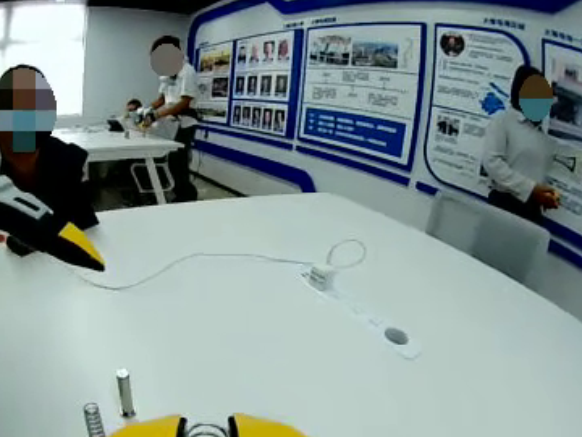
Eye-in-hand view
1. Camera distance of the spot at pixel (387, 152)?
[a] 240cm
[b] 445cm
[a] 240cm
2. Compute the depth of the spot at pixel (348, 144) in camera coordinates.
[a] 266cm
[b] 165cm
[a] 266cm
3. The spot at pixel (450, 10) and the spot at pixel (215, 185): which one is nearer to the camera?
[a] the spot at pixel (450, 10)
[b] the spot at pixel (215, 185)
[a] the spot at pixel (450, 10)
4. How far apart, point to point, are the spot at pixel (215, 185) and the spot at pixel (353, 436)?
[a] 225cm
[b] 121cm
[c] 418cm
[c] 418cm
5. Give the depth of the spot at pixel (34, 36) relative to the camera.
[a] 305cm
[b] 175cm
[a] 305cm
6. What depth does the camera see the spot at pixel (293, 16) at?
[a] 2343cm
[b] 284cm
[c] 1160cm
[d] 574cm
[b] 284cm
